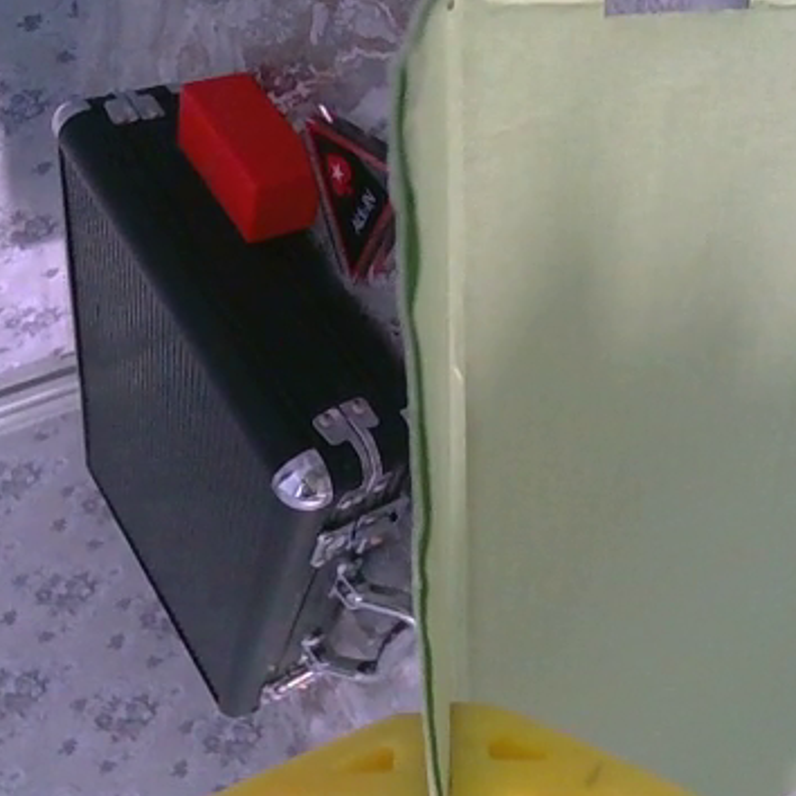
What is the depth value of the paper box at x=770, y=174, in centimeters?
roughly 14.0 centimeters
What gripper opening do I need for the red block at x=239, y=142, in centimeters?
roughly 3.9 centimeters
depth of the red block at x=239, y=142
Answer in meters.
roughly 0.325 meters
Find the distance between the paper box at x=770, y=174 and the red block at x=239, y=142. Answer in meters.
roughly 0.232 meters
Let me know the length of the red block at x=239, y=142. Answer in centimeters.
roughly 6.9 centimeters
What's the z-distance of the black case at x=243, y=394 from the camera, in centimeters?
roughly 30.5 centimeters
